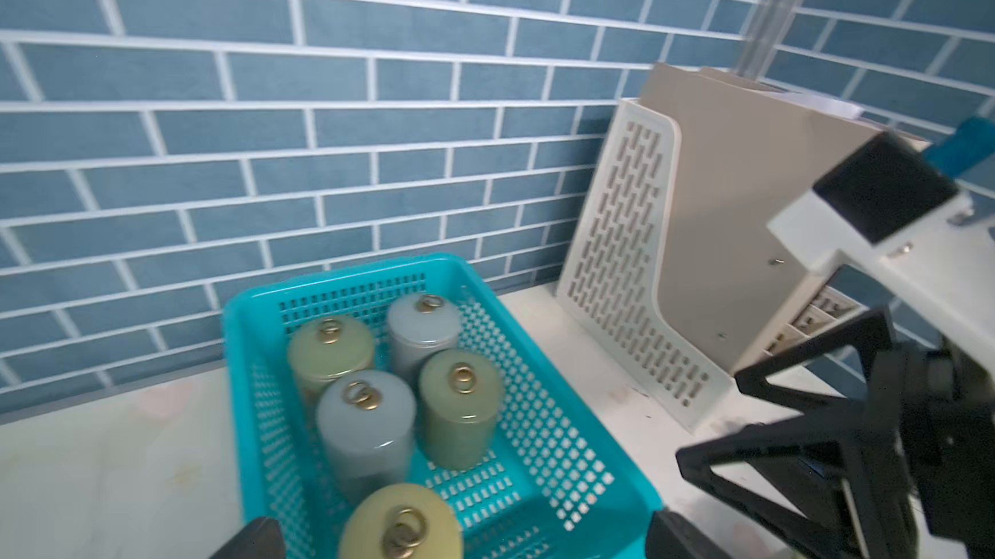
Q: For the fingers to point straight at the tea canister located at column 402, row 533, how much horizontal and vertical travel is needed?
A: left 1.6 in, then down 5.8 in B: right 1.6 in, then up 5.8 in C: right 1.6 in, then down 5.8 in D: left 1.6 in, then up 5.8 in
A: A
